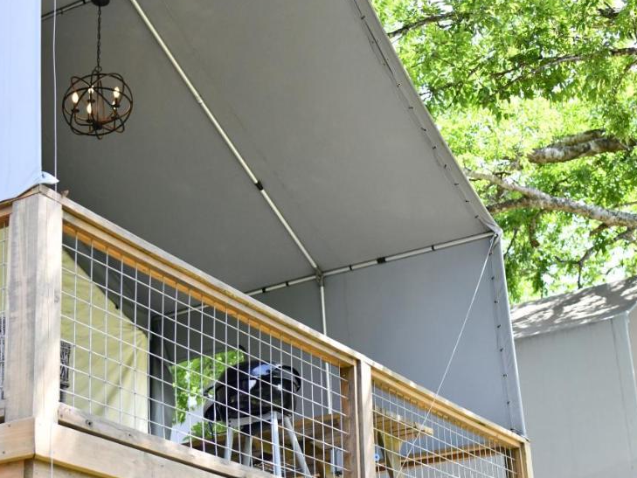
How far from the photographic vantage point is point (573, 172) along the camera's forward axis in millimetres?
14684

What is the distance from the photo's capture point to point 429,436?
8169mm

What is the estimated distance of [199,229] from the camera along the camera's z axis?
903 cm

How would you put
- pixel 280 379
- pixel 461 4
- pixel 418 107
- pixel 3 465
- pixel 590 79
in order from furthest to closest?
pixel 461 4, pixel 590 79, pixel 418 107, pixel 280 379, pixel 3 465

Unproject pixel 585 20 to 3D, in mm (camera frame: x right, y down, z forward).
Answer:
(2424, -1980, 10150)

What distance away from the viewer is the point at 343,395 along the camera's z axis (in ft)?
20.4

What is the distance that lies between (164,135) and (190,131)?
0.67 ft

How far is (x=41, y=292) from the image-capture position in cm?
404

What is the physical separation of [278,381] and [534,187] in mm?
9276

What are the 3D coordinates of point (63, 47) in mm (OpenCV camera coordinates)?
(-1751, -1314, 7802)

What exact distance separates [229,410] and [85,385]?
299cm

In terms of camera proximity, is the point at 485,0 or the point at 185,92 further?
the point at 485,0

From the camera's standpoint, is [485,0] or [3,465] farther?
[485,0]

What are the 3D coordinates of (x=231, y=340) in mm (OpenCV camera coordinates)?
(-740, 868, 9661)

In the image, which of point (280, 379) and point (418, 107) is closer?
point (280, 379)

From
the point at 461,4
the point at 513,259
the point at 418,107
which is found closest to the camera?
the point at 418,107

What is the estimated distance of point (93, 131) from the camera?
7967 millimetres

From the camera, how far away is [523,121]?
1607 cm

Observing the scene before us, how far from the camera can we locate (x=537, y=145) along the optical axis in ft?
51.5

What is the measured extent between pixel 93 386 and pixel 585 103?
6.39m

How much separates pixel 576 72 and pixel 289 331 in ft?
18.6

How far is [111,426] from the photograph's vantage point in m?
4.25

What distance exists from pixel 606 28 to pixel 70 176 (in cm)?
496
